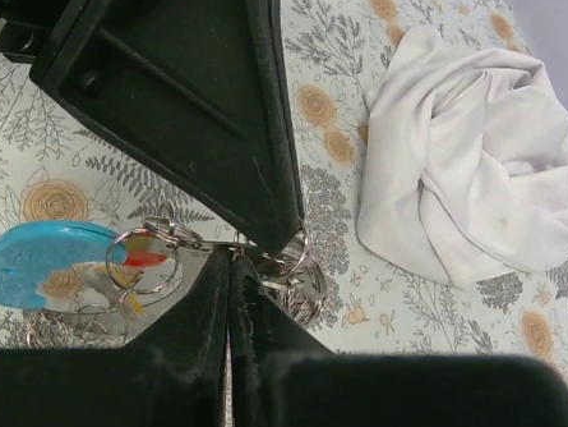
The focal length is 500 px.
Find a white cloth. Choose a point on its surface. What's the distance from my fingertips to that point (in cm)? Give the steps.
Where the fingertips would meet: at (229, 269), depth ≈ 14.9 cm
White cloth: at (475, 193), depth ≈ 45.0 cm
Ahead = object depth - fingertip depth = 45.0 - 14.9 = 30.1 cm
Right of the fingertips ≈ 22.2 cm
Down from the fingertips ≈ -3.0 cm
Distance = √(ahead² + right² + down²) = √(30.1² + 22.2² + (-3.0)²) = 37.5 cm
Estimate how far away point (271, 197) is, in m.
0.144
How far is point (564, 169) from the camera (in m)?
0.453
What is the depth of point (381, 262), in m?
0.398
